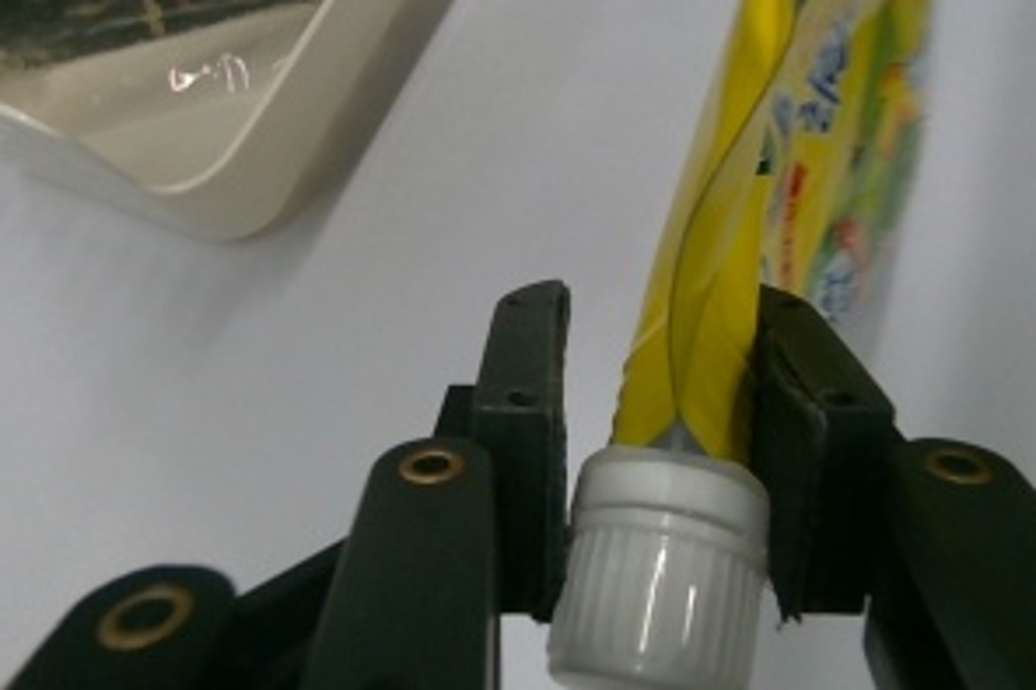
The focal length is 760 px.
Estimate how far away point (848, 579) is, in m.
0.079
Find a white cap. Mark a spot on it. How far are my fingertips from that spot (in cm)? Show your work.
Where the fingertips would meet: pixel (632, 351), depth ≈ 11.4 cm
White cap: pixel (666, 565), depth ≈ 7.5 cm
Forward = object depth - fingertip depth = 7.5 - 11.4 = -3.9 cm
Right of the fingertips ≈ 0.0 cm
Down from the fingertips ≈ 1.9 cm
Straight-line distance = √(forward² + right² + down²) = √((-3.9)² + 0.0² + 1.9²) = 4.3 cm
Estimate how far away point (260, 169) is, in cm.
24.9
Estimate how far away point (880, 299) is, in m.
0.250
